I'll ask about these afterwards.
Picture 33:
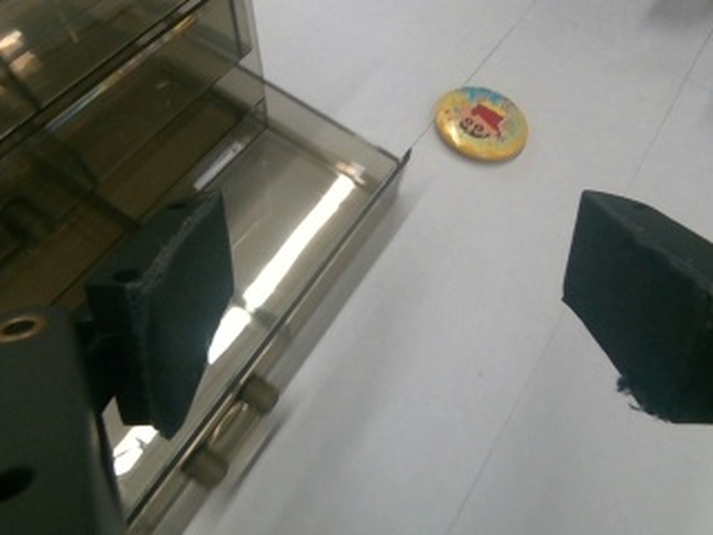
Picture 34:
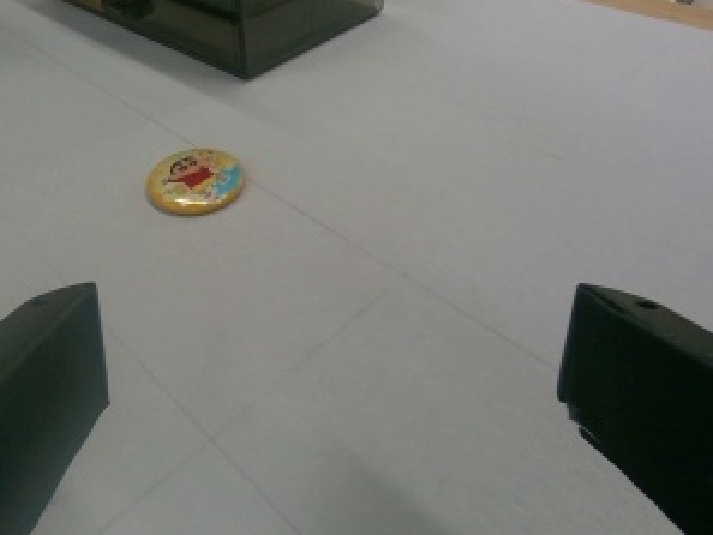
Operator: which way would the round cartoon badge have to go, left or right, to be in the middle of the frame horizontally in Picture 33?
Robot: Left.
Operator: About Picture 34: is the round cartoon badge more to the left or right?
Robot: Left.
